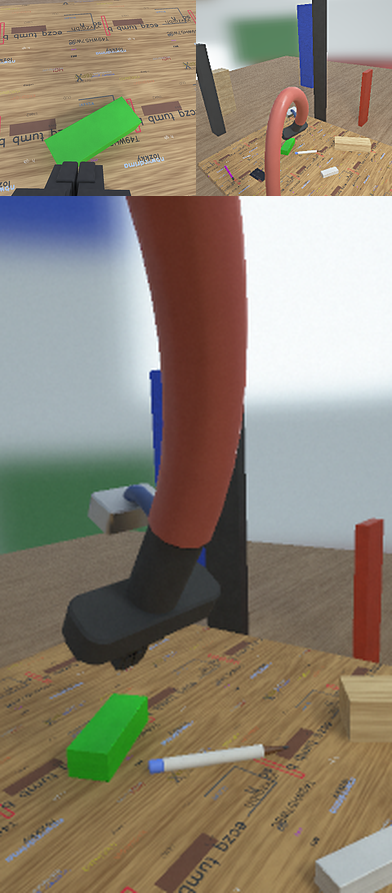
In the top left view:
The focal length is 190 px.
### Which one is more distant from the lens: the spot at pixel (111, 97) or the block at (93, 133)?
The spot at pixel (111, 97).

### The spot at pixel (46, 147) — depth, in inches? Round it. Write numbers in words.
Ten inches.

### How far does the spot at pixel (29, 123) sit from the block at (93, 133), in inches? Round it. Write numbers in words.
Four inches.

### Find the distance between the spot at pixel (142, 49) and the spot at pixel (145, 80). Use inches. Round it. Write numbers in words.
Three inches.

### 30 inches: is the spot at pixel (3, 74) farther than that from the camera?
No.

